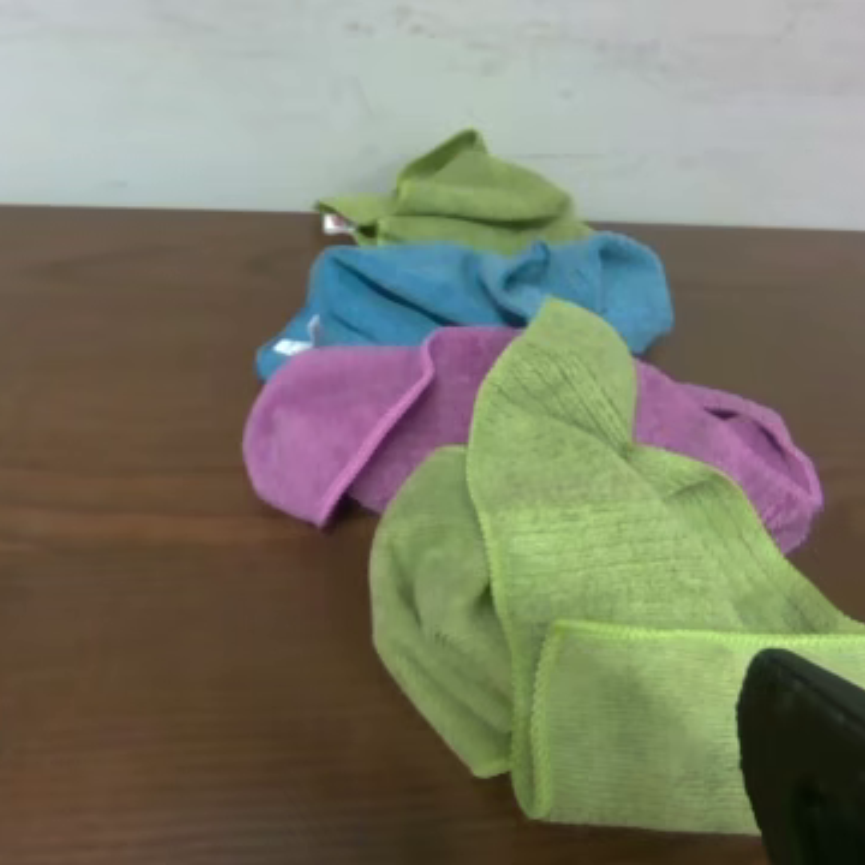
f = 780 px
lateral offset of the blue cloth @ [392, 291] from the gripper fingers? A rough figure will do.

About 0.02 metres to the right.

Is the purple cloth @ [361, 407] at a distance of less than 0.48 metres from the tips of the gripper fingers? Write 1 for yes and 0 for no.

1

In gripper-forward terms, how far away is the blue cloth @ [392, 291] from the tips? A rough figure will do.

The blue cloth @ [392, 291] is 0.36 metres ahead.

